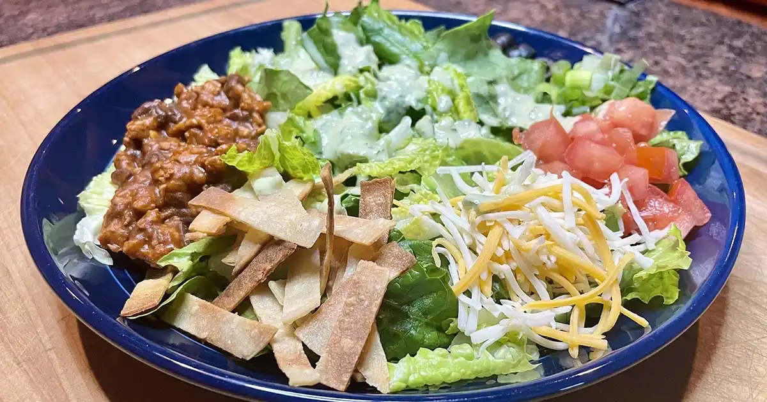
When the seasoned ground beef and the shredded lettuce near (459,364) are compared by distance to the camera, the closer is the shredded lettuce.
Looking at the diced tomato near (593,159) and the fried tortilla strip near (352,324), what sits nearer the lens is the fried tortilla strip.
Width-wise, the diced tomato near (593,159) comes in at fifteen millimetres.
